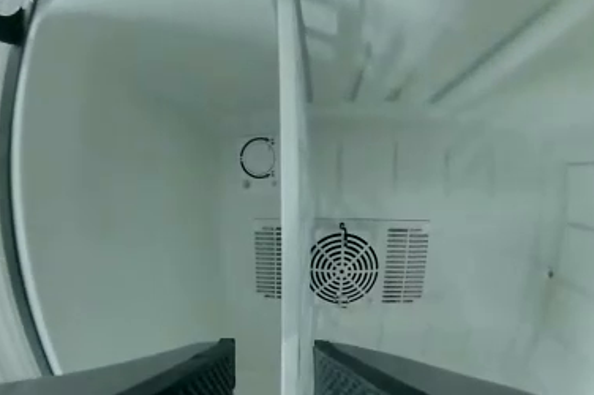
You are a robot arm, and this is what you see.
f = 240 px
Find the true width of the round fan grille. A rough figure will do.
Around 8 centimetres.
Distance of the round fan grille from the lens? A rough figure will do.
Around 25 centimetres.
